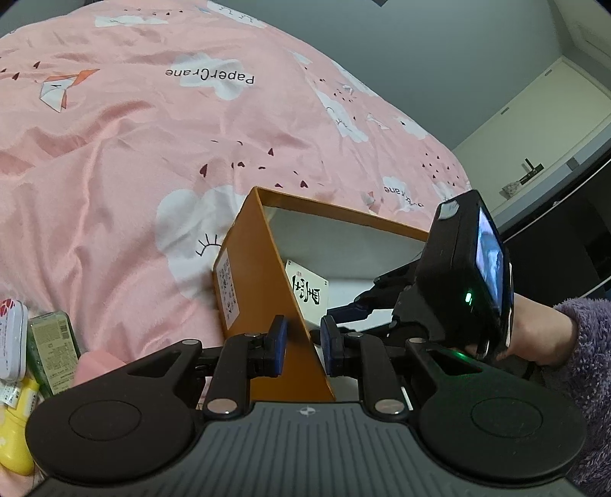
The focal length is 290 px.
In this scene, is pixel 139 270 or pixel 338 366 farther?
pixel 139 270

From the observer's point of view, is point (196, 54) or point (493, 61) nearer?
point (196, 54)

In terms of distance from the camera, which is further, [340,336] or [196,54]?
[196,54]

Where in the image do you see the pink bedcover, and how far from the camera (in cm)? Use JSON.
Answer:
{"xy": [134, 153], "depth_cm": 24.9}

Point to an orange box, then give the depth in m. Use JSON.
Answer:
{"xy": [260, 275], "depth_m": 0.186}

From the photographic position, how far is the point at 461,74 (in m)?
1.74

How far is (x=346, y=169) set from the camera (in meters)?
0.55

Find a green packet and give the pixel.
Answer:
[54, 344]

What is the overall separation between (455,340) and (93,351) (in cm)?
25.8

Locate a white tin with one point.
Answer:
[12,340]

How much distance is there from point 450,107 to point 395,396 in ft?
8.64

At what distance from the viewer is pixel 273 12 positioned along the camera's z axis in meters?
1.36

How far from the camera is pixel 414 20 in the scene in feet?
4.61

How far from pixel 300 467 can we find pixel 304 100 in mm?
600

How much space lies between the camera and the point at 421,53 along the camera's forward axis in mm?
1626

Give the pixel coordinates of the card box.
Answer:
(307, 293)

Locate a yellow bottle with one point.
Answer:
(19, 421)

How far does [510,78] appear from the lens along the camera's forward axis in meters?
1.67

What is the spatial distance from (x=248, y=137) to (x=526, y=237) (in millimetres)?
2173

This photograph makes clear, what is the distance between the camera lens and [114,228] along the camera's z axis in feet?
0.69

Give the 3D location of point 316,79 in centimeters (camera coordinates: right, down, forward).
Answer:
(2.4, -50.1, 70.5)

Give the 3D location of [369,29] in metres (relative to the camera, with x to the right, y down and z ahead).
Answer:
(0.435, -1.576, 1.495)

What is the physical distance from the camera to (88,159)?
0.22 meters
